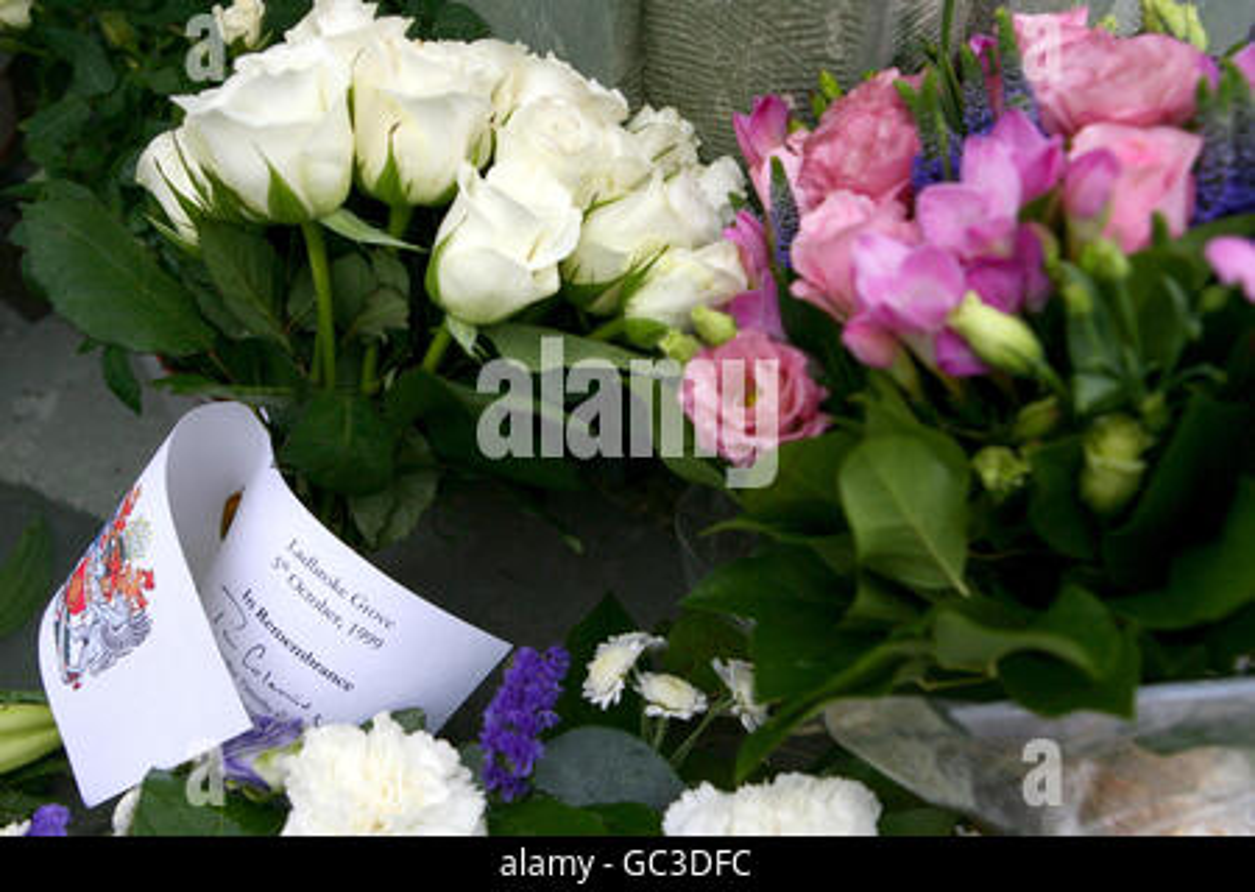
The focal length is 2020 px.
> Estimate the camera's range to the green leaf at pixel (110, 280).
Roughly 69.2 centimeters
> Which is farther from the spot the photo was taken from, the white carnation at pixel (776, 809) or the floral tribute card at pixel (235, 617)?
The floral tribute card
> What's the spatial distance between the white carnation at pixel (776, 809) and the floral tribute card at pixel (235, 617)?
Roughly 20.8 centimeters
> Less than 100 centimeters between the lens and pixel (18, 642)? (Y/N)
Y
